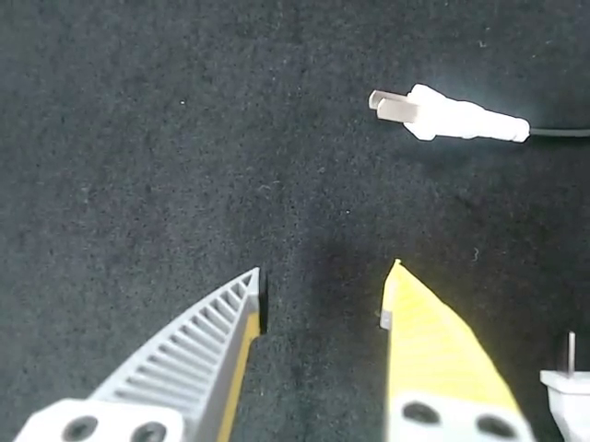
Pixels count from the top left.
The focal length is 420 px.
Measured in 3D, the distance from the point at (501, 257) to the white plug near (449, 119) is 2.0 inches.
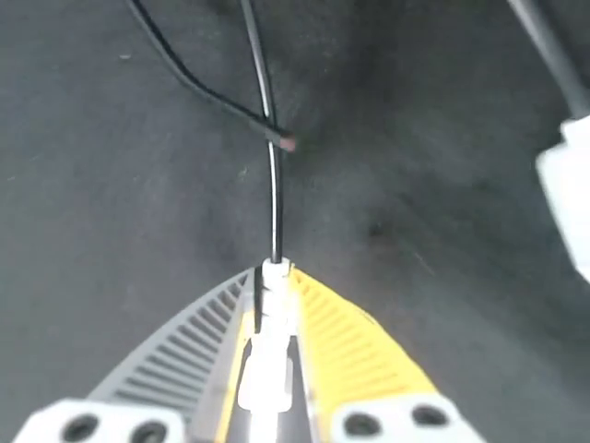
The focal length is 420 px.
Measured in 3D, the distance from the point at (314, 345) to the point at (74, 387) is 7.3 inches.
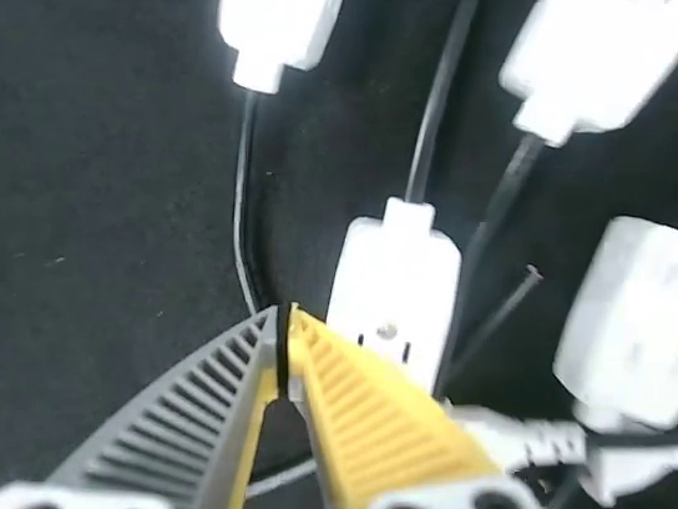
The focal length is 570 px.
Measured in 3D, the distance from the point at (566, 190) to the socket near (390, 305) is 2.2 inches.
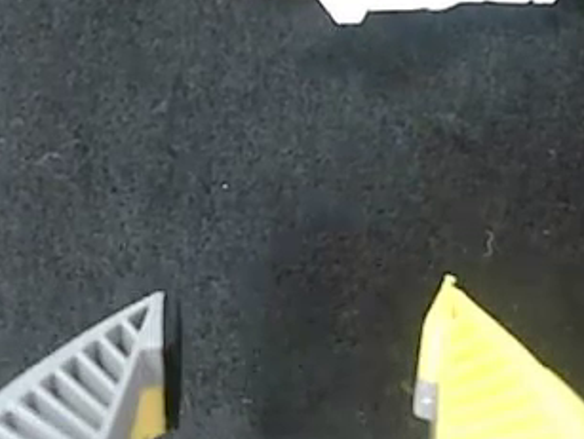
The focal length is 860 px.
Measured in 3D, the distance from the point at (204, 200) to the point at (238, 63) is 1.0 inches.
